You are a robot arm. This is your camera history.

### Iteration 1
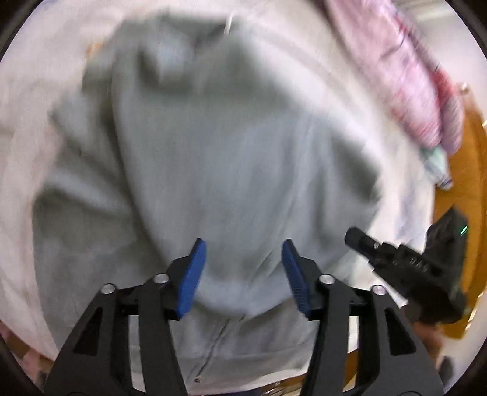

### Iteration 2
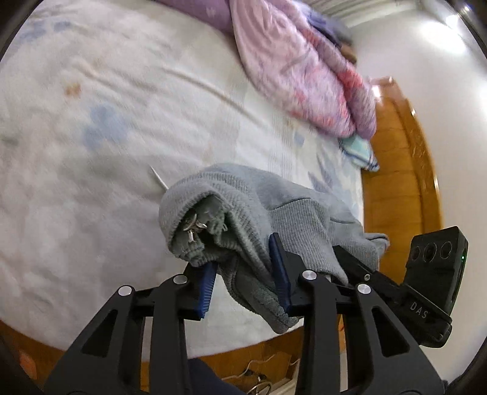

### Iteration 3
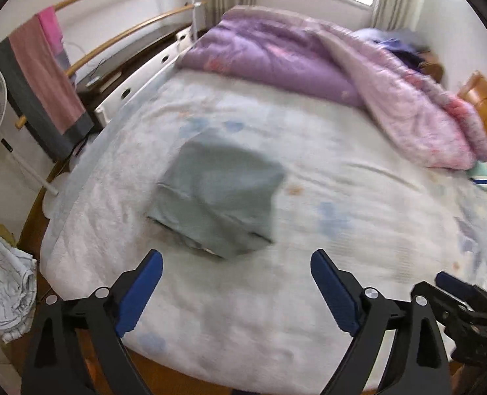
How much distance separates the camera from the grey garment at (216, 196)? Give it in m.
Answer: Approximately 0.364 metres.
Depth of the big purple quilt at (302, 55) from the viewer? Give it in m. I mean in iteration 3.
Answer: Approximately 0.661 metres.
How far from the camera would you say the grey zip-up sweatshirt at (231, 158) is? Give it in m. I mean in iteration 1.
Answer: Approximately 0.172 metres.
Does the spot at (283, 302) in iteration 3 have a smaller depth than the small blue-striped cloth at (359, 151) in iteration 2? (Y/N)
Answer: Y.
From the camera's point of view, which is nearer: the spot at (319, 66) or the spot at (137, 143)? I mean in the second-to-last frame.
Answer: The spot at (137, 143).
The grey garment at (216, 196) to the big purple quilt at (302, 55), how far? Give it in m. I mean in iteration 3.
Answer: Approximately 0.725 metres.
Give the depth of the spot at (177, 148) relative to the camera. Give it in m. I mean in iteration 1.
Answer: Approximately 0.151 metres.
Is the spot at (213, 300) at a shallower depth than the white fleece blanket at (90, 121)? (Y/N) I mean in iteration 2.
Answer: N.
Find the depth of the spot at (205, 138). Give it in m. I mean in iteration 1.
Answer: Approximately 0.162 metres.
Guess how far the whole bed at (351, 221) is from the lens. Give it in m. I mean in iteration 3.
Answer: Approximately 0.413 metres.
